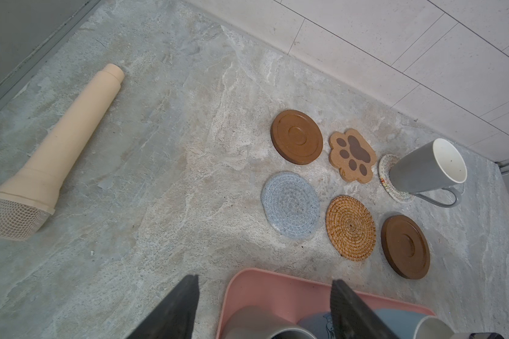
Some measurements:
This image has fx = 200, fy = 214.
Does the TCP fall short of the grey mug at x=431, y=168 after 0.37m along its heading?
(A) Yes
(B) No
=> B
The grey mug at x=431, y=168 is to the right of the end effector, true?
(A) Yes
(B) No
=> A
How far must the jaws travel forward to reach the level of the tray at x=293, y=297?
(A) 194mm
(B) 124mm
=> B
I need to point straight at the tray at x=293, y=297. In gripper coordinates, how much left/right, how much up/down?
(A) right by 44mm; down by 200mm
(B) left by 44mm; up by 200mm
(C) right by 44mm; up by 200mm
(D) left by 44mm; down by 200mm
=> A
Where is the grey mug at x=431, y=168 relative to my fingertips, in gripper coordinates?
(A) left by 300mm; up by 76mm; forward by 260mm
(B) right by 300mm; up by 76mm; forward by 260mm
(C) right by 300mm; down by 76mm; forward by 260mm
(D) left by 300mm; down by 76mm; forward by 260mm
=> C
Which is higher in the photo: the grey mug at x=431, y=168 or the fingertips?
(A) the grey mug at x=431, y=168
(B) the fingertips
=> A
